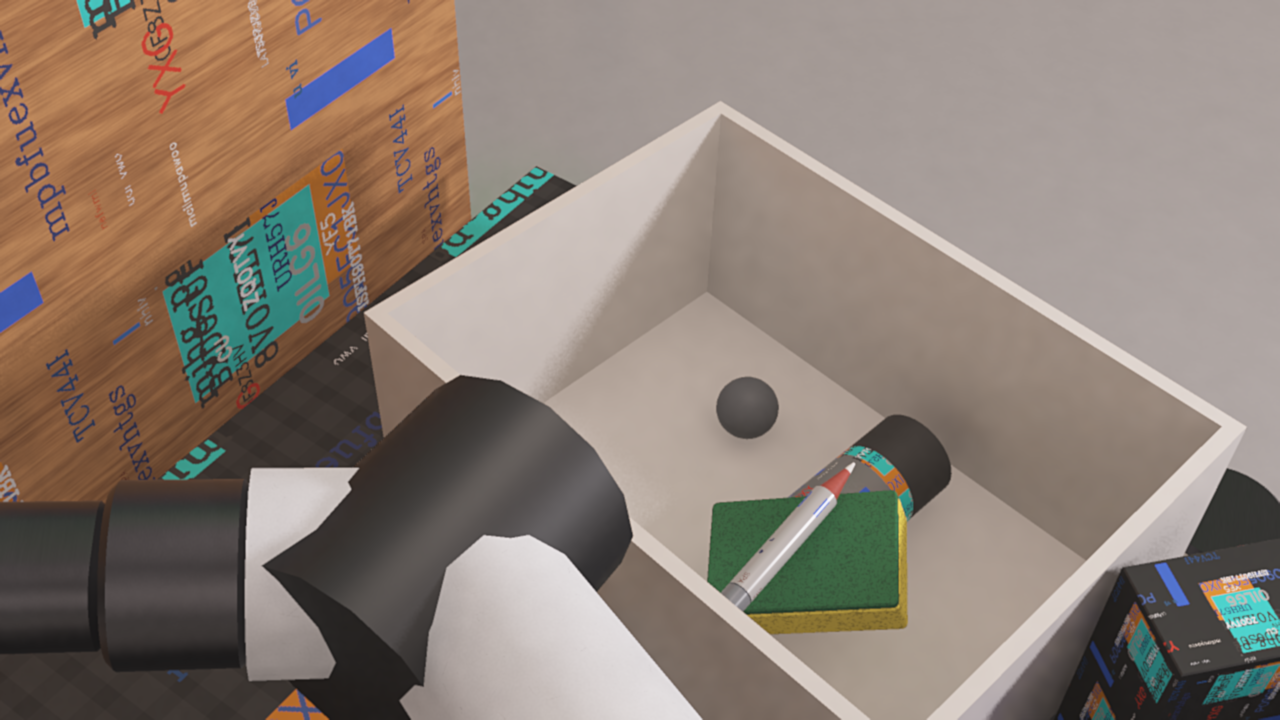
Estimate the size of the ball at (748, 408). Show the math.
Actual size ≈ 4.2 cm
Opposite edges: (716, 408), (778, 408)
Size in the image = 778 − 716 = 62 px
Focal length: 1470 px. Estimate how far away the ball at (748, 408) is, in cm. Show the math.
Distance = focal length × actual size / size in the image = 1470 × 4.2 / 62 = 99.6 cm
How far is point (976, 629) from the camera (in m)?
0.911
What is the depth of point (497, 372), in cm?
96.9
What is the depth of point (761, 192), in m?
1.003
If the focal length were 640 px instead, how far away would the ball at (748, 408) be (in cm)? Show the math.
Distance = focal length × actual size / size in the image = 640 × 4.2 / 62 = 43.4 cm
